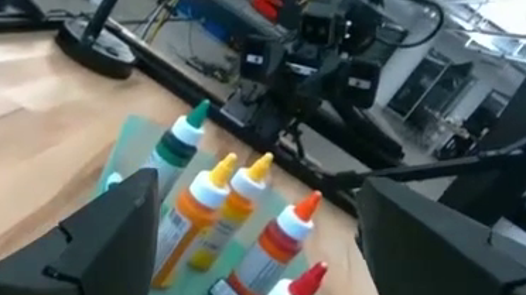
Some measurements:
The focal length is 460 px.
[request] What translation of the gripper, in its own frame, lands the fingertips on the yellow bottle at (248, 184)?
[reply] Right by 8 millimetres, down by 102 millimetres and forward by 188 millimetres
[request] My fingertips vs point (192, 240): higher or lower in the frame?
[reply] Higher
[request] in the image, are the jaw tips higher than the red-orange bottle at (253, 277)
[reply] Yes
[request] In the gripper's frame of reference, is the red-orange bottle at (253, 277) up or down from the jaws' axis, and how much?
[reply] Down by 167 millimetres
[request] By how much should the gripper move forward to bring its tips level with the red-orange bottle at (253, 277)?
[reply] 170 millimetres
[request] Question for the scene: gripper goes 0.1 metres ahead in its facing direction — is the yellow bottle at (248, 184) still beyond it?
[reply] Yes
